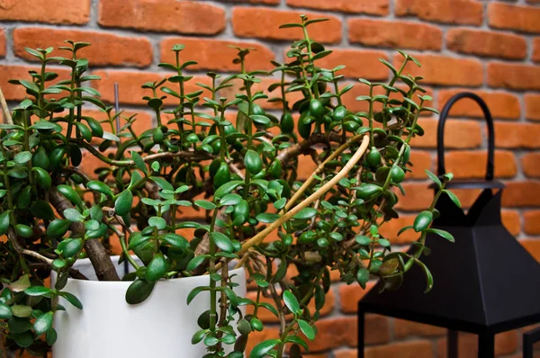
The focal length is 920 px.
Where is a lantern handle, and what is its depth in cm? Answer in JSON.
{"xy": [442, 132], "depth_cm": 123.8}
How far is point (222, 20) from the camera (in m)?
1.455
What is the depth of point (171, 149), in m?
1.029
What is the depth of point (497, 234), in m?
1.177
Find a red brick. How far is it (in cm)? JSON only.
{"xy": [94, 52], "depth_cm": 137.0}
